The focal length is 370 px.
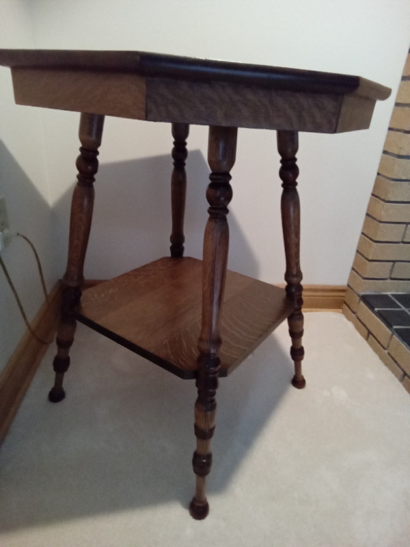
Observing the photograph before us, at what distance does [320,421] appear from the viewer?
80 centimetres

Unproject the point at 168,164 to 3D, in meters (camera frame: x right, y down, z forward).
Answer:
(-0.10, -0.30, 1.01)

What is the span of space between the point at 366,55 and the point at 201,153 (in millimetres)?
480

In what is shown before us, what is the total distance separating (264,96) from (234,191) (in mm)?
650

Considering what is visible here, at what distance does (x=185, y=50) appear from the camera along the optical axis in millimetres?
898

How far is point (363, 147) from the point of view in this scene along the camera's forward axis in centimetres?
105

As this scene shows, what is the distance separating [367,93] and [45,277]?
86cm

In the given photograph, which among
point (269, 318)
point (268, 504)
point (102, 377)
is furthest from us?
point (102, 377)

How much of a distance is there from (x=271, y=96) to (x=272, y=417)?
65 cm

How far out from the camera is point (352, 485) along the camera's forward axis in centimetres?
67

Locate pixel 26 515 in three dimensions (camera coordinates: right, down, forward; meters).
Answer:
(-0.28, 0.38, 0.59)

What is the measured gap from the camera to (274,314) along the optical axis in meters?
0.76

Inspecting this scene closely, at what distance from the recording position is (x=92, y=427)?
751 mm

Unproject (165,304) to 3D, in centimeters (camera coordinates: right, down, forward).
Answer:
(-8, 7, 78)

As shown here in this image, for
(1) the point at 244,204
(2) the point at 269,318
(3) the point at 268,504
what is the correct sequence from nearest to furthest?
(3) the point at 268,504 < (2) the point at 269,318 < (1) the point at 244,204

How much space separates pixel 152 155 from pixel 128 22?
30cm

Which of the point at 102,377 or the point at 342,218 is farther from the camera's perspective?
the point at 342,218

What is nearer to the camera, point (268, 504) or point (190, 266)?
point (268, 504)

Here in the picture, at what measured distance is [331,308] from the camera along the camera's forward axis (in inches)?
49.3

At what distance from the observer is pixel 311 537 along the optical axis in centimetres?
59

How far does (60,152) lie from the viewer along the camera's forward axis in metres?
0.97

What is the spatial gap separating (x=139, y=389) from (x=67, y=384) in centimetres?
16
